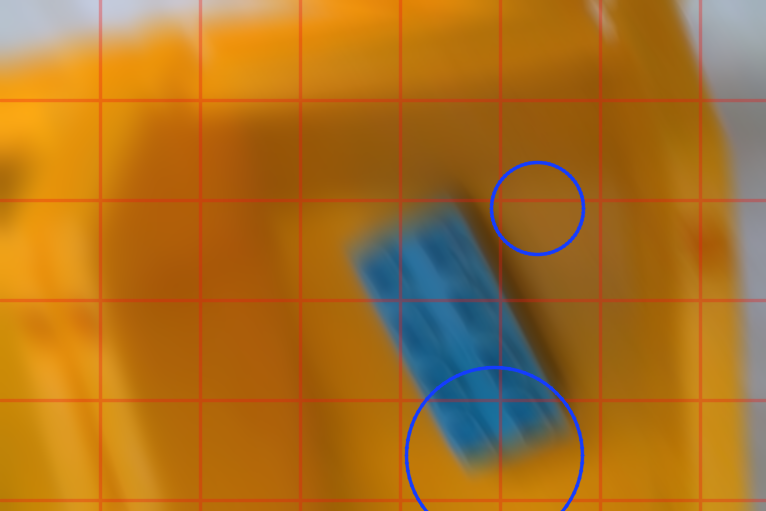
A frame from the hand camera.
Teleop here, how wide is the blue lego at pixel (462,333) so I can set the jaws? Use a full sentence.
The true width of the blue lego at pixel (462,333) is 3.1 centimeters.
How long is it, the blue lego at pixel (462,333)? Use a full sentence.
The longest side of the blue lego at pixel (462,333) is approximately 6.4 centimeters.
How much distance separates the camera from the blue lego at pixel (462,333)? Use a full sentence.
Relative to the camera, the blue lego at pixel (462,333) sits at a depth of 18.7 centimeters.
